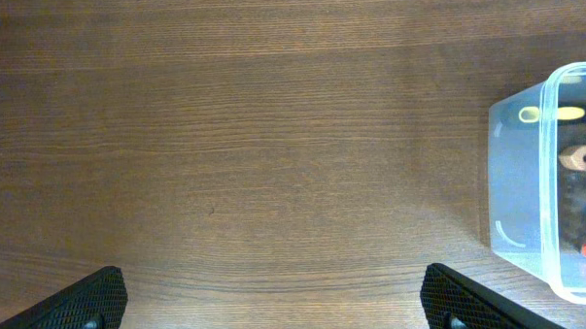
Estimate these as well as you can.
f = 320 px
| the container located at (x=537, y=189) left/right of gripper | right |
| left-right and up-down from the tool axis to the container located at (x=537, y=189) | right: 8.5 inches, then down: 2.2 inches |
